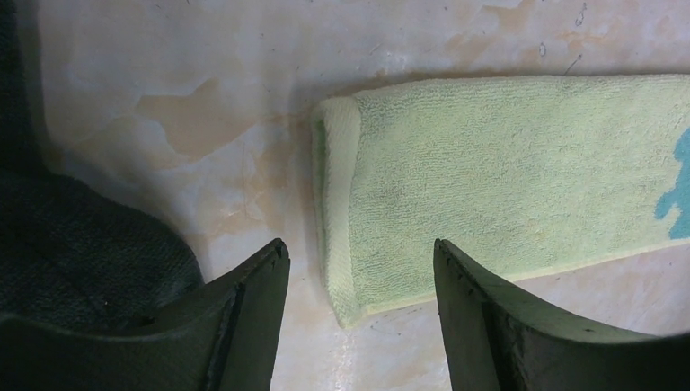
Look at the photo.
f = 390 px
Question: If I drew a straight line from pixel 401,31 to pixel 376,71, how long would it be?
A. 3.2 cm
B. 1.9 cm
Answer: B

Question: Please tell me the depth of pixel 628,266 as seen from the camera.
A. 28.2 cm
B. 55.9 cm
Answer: A

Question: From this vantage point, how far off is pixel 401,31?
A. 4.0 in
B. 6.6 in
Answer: B

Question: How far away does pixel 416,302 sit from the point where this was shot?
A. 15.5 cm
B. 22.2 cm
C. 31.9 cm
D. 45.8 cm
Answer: B

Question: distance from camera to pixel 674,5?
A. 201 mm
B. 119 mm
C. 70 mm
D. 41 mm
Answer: A

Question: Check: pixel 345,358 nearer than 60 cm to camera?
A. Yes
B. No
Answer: A

